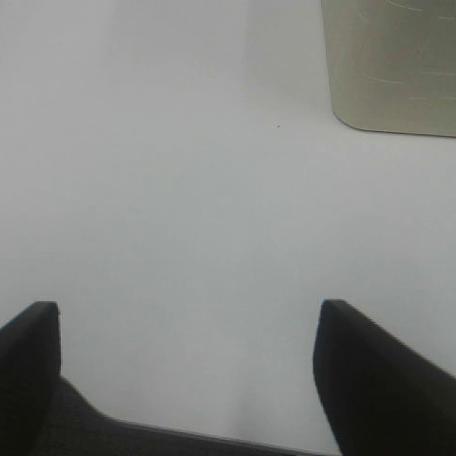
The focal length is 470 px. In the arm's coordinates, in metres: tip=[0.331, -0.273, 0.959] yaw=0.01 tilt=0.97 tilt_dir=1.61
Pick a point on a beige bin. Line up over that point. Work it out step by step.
Beige bin: at (409, 61)
Spot straight below the gripper: below the picture
Offset right in the picture: about 0.177 m
Offset up in the picture: about 0.269 m
Picture right, in the arm's axes = (cos(yaw), sin(yaw)) = (cos(0.01), sin(0.01)) = (1.000, 0.010)
Picture up, in the arm's axes = (-sin(yaw), cos(yaw)) = (-0.010, 1.000)
Move = offset right * picture right + offset up * picture up = 0.177 * (1.000, 0.010) + 0.269 * (-0.010, 1.000) = (0.174, 0.271) m
New position = tip + move = (0.331, -0.273) + (0.174, 0.271) = (0.505, -0.002) m
Distance to move = sqrt(0.174^2 + 0.271^2) = 0.322 m
Lined up before moving (within 0.02 m)? 0.322 >= 0.02, so no
